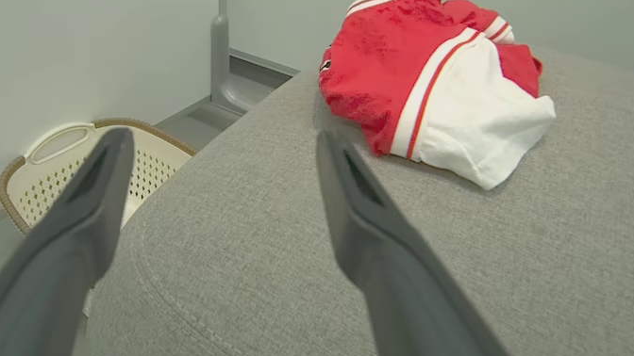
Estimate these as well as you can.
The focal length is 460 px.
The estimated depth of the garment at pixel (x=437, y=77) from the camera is thirty-five centimetres.
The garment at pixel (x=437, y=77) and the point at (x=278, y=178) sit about fourteen centimetres from each other.
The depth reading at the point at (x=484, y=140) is thirty-two centimetres.
